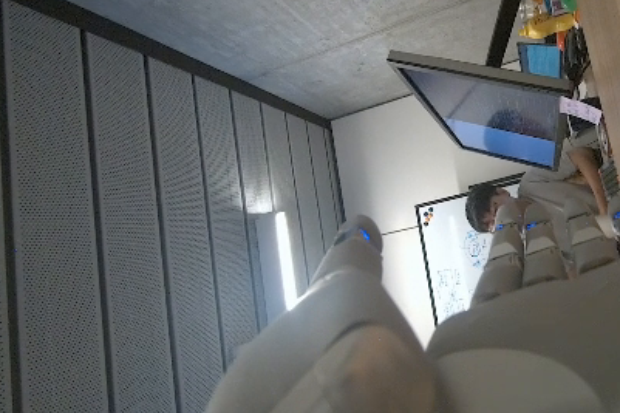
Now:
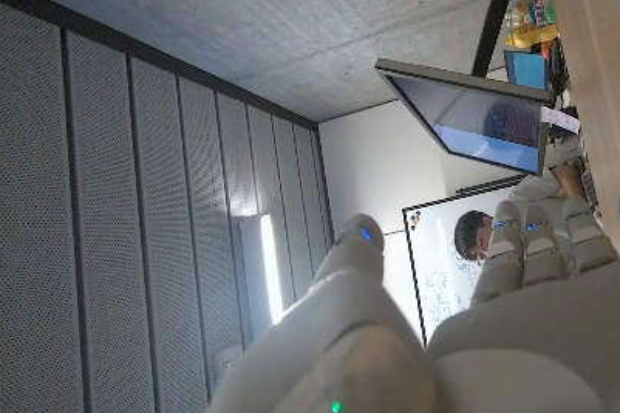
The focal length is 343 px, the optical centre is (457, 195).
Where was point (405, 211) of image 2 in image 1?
[418, 207]
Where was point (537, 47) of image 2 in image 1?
[552, 37]
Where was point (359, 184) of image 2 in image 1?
[372, 181]
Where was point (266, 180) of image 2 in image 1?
[281, 177]
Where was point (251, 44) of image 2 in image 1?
[264, 41]
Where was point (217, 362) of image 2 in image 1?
[234, 357]
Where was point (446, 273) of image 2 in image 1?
[459, 269]
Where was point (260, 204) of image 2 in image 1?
[275, 202]
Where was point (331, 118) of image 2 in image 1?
[344, 115]
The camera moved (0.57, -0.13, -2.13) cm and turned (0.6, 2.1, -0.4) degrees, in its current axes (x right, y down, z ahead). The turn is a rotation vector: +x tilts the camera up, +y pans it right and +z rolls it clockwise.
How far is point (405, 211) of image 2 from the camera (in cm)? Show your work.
Match in image 1: (418, 207)
Lens distortion: small
Without the rotation = (418, 207) rotated by (-0.6, -2.1, 0.4) degrees = (405, 210)
Parallax in y = 210 − 211 = -1 px, too small to triangulate
Depth by eye ≈ 207.2 cm
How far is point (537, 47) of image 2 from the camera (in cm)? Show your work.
Match in image 1: (552, 37)
Lens distortion: small, but non-square pixels can throw off triangulation
Depth by eye ≈ 153.5 cm
